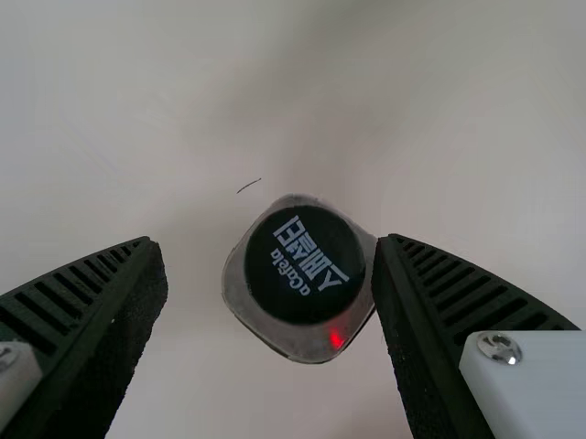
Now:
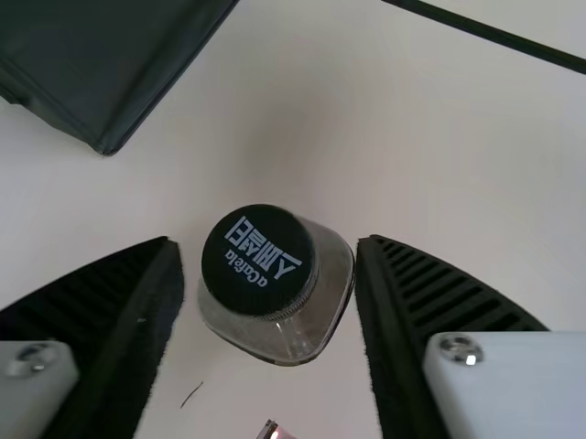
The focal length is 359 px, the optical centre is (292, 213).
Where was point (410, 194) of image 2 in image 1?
[491, 77]
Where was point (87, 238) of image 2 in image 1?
[189, 35]
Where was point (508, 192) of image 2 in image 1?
[584, 100]
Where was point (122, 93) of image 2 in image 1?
out of view
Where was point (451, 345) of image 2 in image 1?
on the gripper
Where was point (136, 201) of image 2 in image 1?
[240, 16]
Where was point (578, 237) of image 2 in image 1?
out of view
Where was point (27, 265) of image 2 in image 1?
[132, 44]
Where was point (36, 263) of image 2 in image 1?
[139, 44]
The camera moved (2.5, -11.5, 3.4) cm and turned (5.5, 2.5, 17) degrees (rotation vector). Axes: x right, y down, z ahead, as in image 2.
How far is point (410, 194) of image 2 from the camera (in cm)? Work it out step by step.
In image 1: (491, 77)
Lens distortion: small
With the camera's turn undone = (491, 77) rotated by (-5.5, -2.5, -17) degrees = (424, 71)
Shift in y = 71 - 194 = -123 px
Pixels from centre = 71 - 213 = -142 px
Depth = (focal length * move down - pixels from centre * move ahead) / shift = (359 * (-11.5) - (-142) * 3.4) / (-123) = (-4128.5 - (-482.8)) / (-123) = -3645.7 / (-123) = 29.6 cm
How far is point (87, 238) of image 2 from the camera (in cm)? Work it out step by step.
In image 1: (189, 35)
Lens distortion: small
With the camera's turn undone = (189, 35) rotated by (-5.5, -2.5, -17) degrees = (134, 112)
Shift in y = 112 - 238 = -126 px
Pixels from centre = 112 - 213 = -101 px
Depth = (focal length * move down - pixels from centre * move ahead) / shift = (359 * (-11.5) - (-101) * 3.4) / (-126) = (-4128.5 - (-343.4)) / (-126) = -3785.1 / (-126) = 30.0 cm
